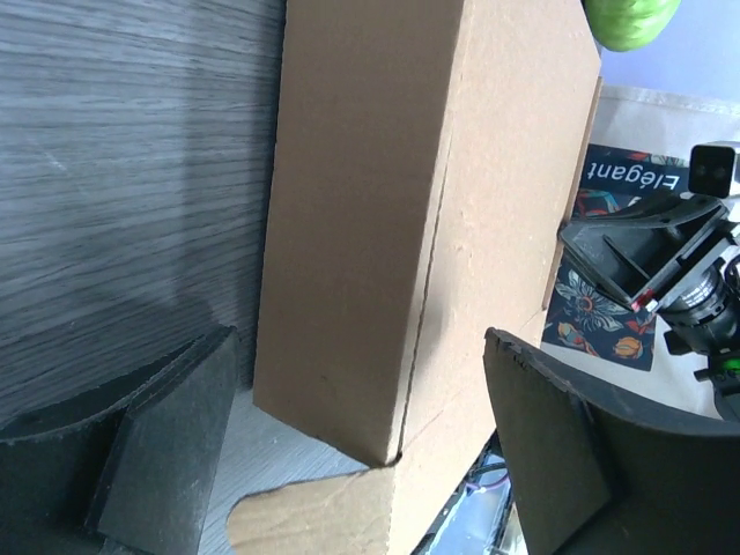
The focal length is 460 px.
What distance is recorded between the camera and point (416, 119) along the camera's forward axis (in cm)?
12.2

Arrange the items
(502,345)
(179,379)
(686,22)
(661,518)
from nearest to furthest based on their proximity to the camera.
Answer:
(661,518)
(179,379)
(502,345)
(686,22)

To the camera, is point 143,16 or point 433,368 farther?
point 433,368

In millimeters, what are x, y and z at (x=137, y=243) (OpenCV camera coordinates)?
(-64, -10, 124)

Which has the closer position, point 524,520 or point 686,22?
point 524,520

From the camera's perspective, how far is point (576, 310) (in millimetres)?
502

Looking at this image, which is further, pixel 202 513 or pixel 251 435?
pixel 251 435

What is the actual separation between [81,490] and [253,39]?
0.423 feet

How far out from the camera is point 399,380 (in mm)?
136

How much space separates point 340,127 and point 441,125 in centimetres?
3.1

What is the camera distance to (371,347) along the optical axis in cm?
13.9

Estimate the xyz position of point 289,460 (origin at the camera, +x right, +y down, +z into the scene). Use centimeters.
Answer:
(-3.9, 8.6, 21.5)

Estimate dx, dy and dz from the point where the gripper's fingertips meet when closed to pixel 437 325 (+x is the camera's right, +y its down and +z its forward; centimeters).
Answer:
(2.6, -0.3, 0.3)

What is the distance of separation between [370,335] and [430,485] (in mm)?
88

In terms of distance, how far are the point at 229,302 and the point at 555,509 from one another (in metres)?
0.116

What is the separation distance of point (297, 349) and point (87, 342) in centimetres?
6.2

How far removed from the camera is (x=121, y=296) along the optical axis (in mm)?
124

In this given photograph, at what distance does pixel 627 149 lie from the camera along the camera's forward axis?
1.451 feet

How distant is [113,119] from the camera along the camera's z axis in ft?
0.365

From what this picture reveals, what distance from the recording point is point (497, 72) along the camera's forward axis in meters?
0.145

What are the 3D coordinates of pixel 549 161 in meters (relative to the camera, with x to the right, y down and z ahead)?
(0.101, -0.067, 0.254)

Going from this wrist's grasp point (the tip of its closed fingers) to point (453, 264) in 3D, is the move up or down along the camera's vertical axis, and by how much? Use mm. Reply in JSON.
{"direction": "up", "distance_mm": 24}

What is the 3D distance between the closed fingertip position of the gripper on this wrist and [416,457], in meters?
0.052

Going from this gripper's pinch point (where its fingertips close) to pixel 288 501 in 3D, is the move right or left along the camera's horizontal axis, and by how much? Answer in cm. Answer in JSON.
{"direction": "left", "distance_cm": 2.3}

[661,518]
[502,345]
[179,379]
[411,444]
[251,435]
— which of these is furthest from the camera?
[251,435]

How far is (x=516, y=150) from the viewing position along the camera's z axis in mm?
187

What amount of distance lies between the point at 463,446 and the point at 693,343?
304mm
